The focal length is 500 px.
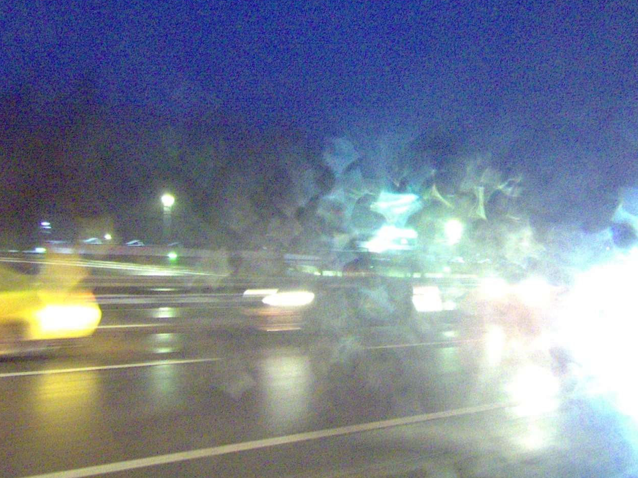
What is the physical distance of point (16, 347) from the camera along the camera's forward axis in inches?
251

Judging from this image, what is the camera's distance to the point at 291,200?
5078 cm

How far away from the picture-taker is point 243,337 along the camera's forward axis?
354 inches

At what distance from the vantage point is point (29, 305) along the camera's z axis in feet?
21.1

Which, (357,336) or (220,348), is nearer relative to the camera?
(220,348)

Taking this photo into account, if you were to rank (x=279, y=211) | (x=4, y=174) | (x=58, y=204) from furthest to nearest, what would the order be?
(x=279, y=211) > (x=58, y=204) > (x=4, y=174)

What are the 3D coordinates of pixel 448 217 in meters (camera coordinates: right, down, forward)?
(13.63, -2.16, 54.13)

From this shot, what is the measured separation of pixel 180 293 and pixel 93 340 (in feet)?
23.2

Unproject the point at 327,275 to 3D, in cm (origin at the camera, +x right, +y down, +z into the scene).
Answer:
(15, 67, 932)

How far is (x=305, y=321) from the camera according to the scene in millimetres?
8979

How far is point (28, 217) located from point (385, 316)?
21575mm

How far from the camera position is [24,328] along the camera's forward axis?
21.1ft

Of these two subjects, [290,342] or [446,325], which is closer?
[290,342]

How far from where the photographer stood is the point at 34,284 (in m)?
6.61

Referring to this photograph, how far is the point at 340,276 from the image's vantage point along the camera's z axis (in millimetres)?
10508

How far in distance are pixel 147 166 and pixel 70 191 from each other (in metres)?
6.19

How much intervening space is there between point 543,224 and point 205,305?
3887 centimetres

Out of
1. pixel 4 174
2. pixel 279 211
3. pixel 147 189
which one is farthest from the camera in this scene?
pixel 279 211

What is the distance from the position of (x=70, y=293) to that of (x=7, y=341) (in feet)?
3.26

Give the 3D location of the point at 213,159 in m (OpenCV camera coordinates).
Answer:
(-6.22, -4.50, 29.27)

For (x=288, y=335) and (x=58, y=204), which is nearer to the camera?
(x=288, y=335)

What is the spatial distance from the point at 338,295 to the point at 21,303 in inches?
207

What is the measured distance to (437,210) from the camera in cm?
3778
